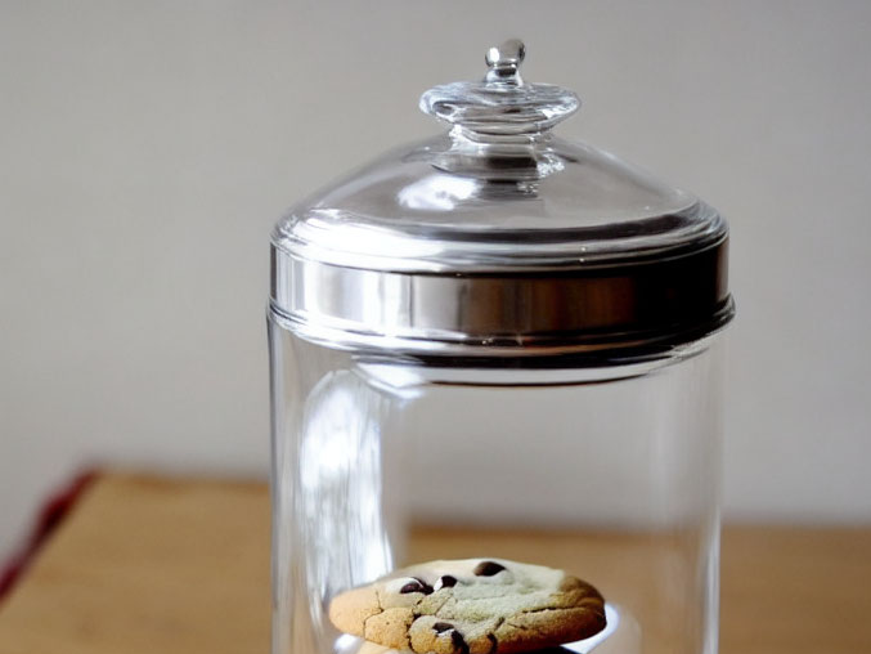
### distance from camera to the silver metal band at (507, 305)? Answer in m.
That's 0.567 m.

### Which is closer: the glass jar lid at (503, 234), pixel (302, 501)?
That's the glass jar lid at (503, 234).

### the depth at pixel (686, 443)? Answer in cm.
66.1 cm or so.

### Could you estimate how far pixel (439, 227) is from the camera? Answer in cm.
Approximately 57.3 cm.

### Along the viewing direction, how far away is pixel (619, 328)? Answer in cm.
Roughly 57.7 cm from the viewpoint.

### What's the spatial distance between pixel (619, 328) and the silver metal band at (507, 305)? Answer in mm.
Looks like 30 mm.

